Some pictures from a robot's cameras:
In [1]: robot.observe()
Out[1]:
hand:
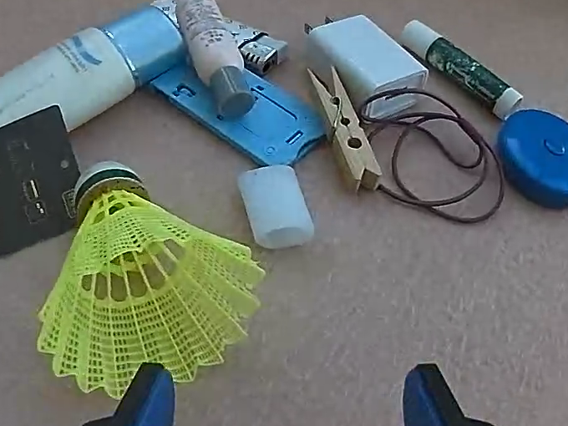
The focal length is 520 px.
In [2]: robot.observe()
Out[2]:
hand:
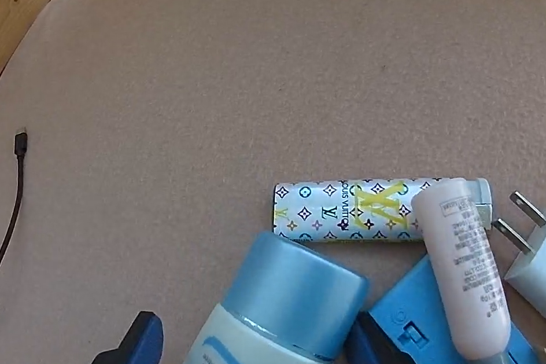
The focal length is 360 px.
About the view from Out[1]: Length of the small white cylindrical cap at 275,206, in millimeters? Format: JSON {"estimate_mm": 32}
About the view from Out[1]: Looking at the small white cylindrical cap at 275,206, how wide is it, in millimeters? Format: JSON {"estimate_mm": 21}
